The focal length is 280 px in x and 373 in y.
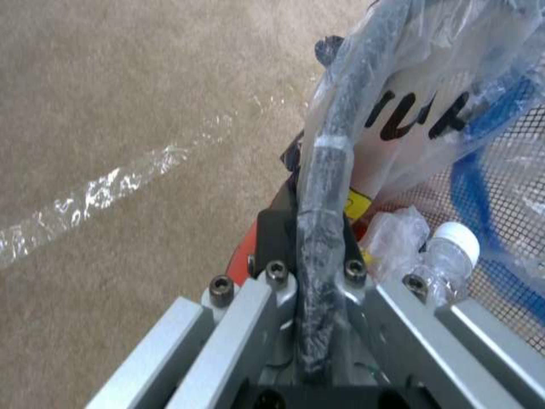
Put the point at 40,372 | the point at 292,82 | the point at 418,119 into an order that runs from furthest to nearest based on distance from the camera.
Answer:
the point at 292,82
the point at 40,372
the point at 418,119

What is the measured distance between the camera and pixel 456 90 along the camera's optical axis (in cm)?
14.2

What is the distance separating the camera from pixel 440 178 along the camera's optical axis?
21.7cm

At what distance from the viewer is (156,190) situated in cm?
48.0

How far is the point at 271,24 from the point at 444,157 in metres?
0.689

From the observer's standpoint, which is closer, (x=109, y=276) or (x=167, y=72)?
(x=109, y=276)

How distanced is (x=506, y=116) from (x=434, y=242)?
7.3 centimetres

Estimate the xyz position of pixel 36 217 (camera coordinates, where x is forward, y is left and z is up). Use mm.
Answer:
(405, 347, -17)

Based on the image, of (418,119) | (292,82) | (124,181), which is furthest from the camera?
(292,82)

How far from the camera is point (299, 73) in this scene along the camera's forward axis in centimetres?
72.0

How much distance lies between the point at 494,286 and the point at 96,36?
0.715 metres

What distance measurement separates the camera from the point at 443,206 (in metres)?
0.222

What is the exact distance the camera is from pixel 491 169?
193 mm

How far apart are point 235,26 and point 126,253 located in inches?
20.15

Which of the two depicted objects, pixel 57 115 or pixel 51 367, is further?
pixel 57 115

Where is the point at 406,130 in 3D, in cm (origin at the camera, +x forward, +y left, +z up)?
(15.3, -7.4, 2.9)

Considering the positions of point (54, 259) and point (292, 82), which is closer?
point (54, 259)

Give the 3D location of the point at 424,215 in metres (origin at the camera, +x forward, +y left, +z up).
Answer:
(0.232, -0.128, -0.008)

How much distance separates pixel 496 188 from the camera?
195mm

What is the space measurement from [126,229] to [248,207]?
0.677 feet

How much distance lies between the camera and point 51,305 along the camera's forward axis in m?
0.369

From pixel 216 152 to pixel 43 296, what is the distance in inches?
12.41

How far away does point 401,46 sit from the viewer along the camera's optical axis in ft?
0.360
